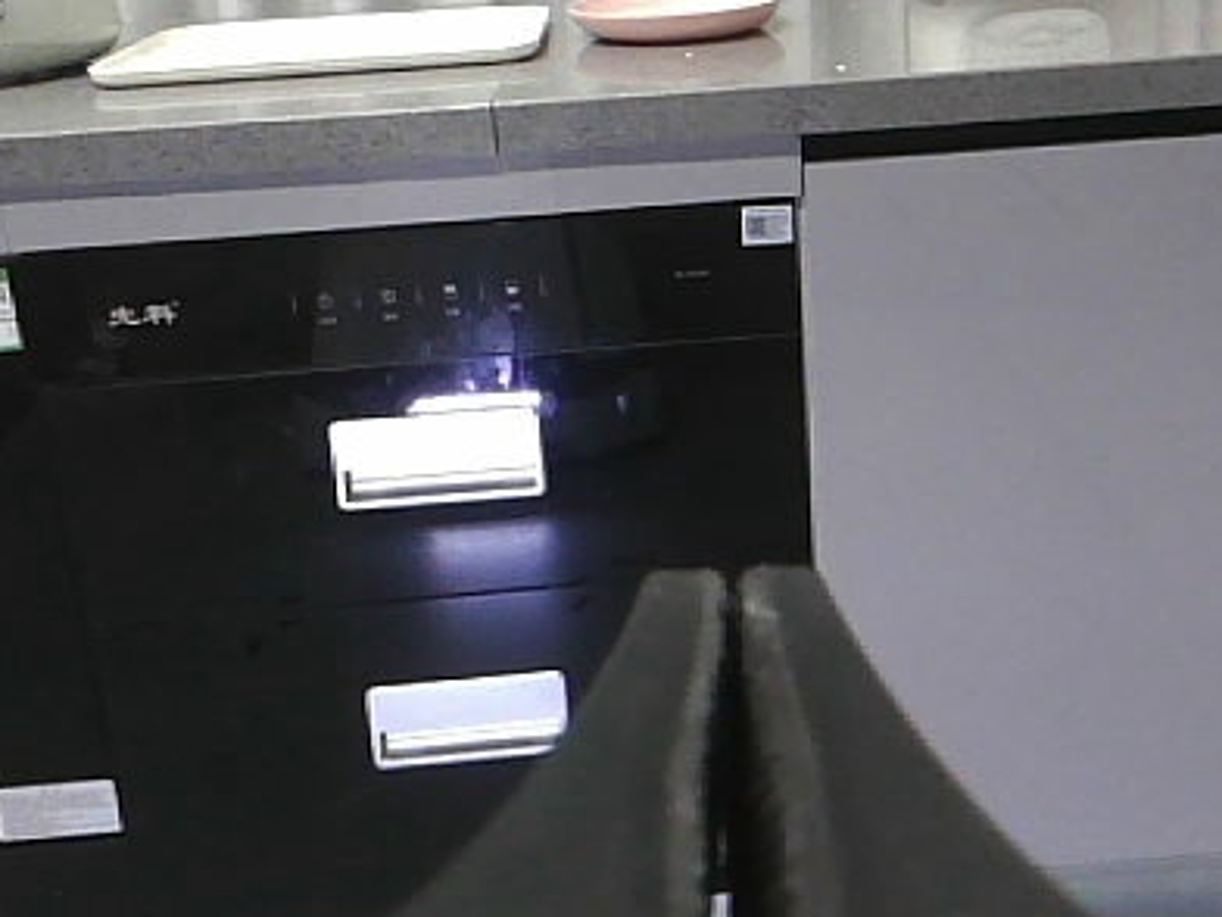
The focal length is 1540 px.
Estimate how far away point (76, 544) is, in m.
1.244
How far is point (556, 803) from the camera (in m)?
0.083
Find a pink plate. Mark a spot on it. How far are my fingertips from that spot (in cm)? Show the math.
Where the fingertips would meet: at (737, 687), depth ≈ 12.0 cm
Pink plate: at (718, 10), depth ≈ 135.3 cm
Forward = object depth - fingertip depth = 135.3 - 12.0 = 123.3 cm
Right of the fingertips ≈ -1.6 cm
Down from the fingertips ≈ -28.4 cm
Straight-line distance = √(forward² + right² + down²) = √(123.3² + (-1.6)² + (-28.4)²) = 126.5 cm
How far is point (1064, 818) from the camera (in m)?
1.388
